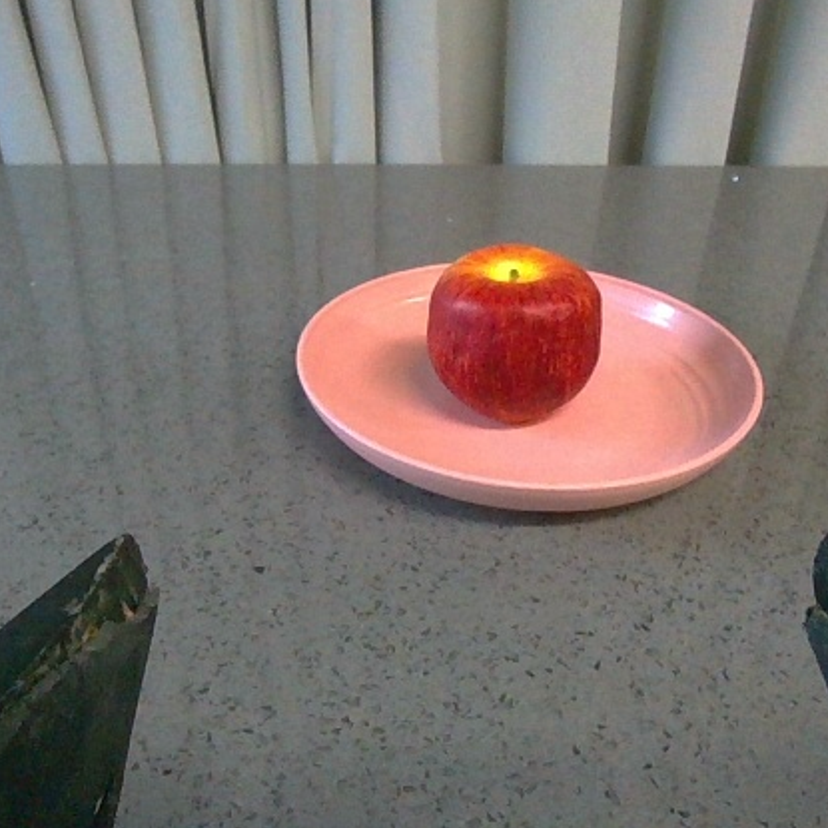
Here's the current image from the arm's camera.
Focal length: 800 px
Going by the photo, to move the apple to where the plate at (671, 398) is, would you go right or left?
Right.
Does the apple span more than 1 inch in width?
Yep.
